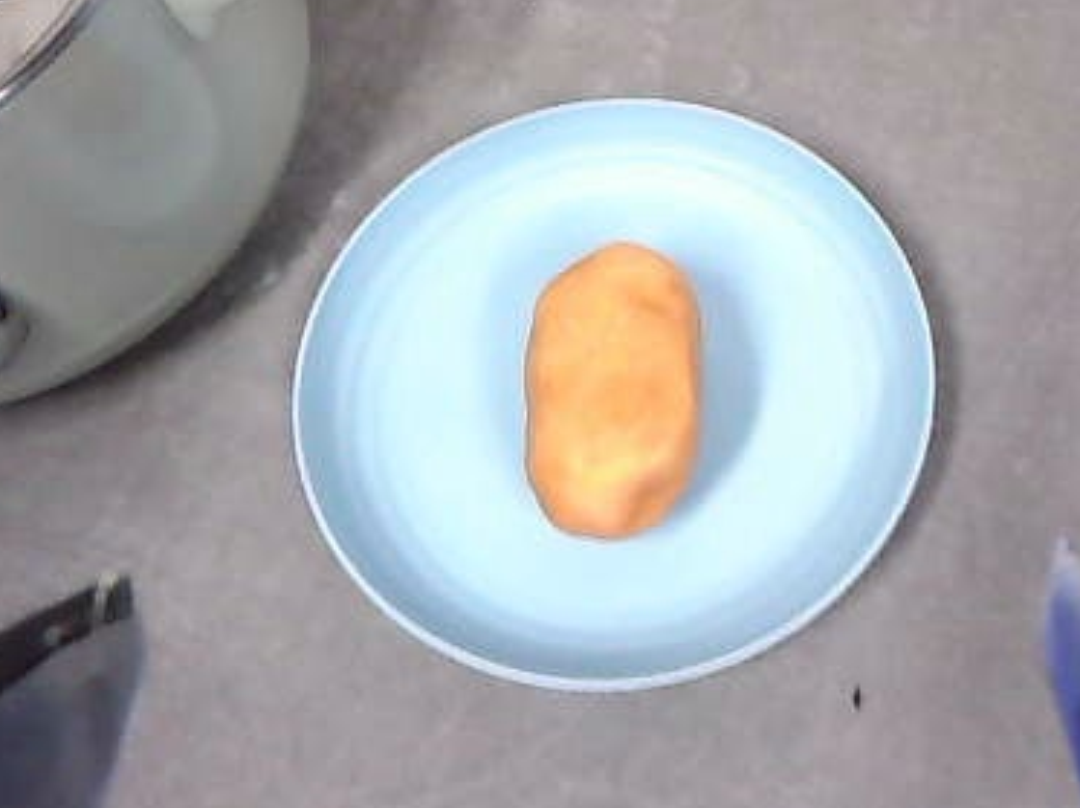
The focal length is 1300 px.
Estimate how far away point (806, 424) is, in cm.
41.0
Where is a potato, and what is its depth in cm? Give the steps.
Position in the image: (618, 389)
Edge pixels: (613, 244), (613, 537)
Span in pixels = 537 - 244 = 293 px
Physical span ≈ 8.7 cm
Depth = focal length * physical span / span in pixels = 1300 * 8.7 / 293 = 38.6 cm
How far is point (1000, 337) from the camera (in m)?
0.420
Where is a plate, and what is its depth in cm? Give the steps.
Position in the image: (815, 279)
Edge pixels: (293, 395), (936, 395)
Span in pixels = 936 - 293 = 643 px
Physical span ≈ 19.9 cm
Depth = focal length * physical span / span in pixels = 1300 * 19.9 / 643 = 40.2 cm
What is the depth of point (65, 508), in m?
0.436
